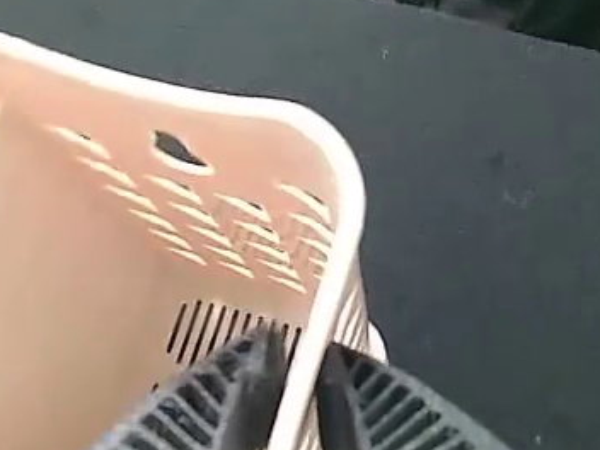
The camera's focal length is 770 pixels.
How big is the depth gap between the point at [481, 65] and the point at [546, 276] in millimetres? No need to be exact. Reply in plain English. Approximately 63 mm.
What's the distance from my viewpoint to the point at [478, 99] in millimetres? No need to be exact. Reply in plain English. Somewhere near 339 mm.
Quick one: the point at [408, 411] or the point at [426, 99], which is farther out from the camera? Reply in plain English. The point at [426, 99] is the farther one.
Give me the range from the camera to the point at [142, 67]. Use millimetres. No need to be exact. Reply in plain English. Roughly 358 mm.
